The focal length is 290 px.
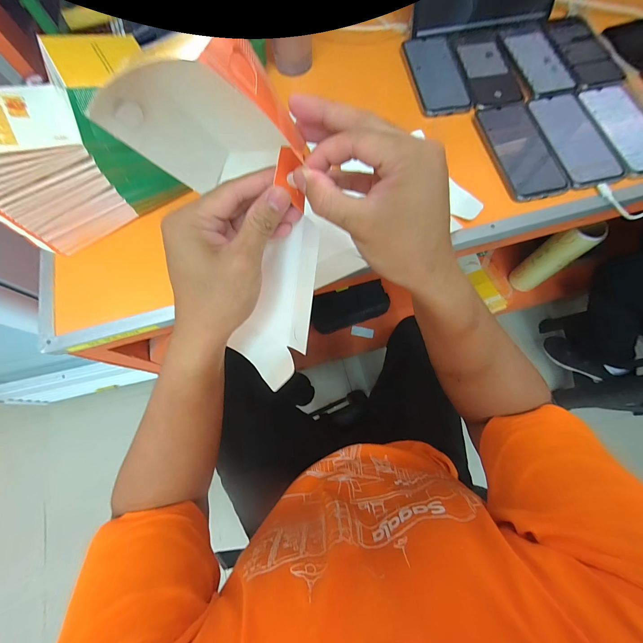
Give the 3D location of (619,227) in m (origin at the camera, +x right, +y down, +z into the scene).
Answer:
(0.866, -0.272, 0.832)

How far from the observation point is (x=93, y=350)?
39.3 centimetres

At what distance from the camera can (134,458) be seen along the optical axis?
27.1cm

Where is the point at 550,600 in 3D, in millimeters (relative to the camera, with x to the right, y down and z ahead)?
(131, 159, 163)

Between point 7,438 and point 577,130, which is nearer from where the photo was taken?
point 577,130

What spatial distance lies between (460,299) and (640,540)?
18.2 cm

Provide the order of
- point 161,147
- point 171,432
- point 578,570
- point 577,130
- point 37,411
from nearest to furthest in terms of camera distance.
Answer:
point 578,570 → point 161,147 → point 171,432 → point 577,130 → point 37,411

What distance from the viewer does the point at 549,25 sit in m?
0.493

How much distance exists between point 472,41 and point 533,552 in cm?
70.5

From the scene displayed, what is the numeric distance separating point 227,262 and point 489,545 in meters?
0.271

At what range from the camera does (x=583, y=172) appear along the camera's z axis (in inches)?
15.42

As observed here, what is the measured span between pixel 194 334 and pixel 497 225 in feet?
1.306

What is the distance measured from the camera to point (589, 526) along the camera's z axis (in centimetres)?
19.5

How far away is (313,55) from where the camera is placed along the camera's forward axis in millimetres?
487

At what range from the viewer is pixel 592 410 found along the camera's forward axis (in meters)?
1.144

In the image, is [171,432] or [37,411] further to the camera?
[37,411]

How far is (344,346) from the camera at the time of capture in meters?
1.017

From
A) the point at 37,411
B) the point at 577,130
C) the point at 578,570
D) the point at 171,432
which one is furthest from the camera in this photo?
the point at 37,411

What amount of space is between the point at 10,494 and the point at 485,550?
1986 mm

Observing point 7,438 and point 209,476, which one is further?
point 7,438

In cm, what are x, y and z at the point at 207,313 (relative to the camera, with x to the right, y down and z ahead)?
(-7.8, -0.6, 19.7)

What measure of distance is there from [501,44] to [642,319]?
2.733 feet

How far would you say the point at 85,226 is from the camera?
1.252 feet
